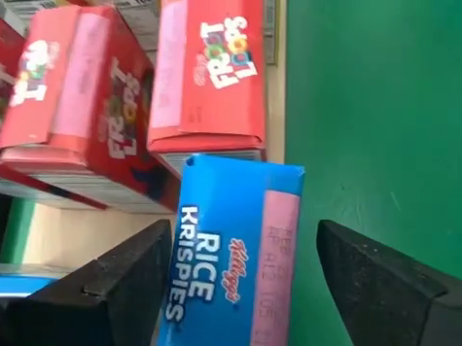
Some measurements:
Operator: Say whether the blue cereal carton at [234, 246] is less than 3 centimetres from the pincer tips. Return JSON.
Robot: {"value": true}
